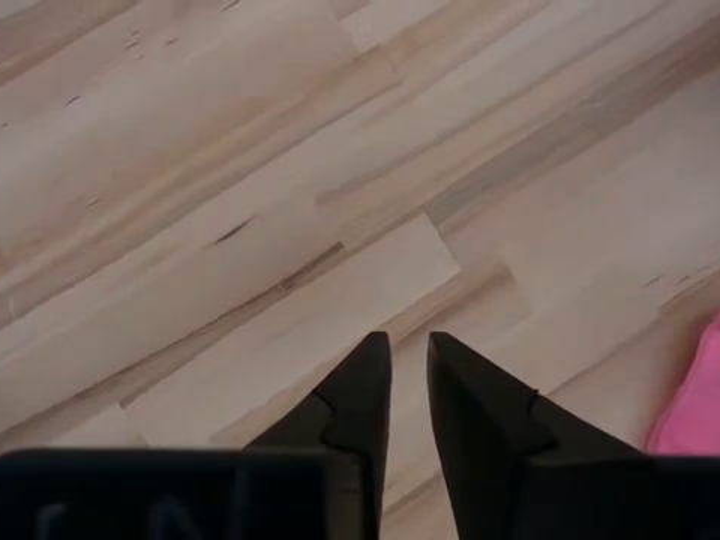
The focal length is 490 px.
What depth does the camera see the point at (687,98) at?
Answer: 305 millimetres.
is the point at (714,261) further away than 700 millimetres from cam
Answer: Nope.
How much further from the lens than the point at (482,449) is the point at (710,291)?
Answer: 237 millimetres.
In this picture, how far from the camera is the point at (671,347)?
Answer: 303 millimetres.
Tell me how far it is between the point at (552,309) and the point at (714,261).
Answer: 114 millimetres.
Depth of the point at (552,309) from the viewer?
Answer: 296 millimetres.
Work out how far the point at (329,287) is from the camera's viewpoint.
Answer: 282 millimetres.
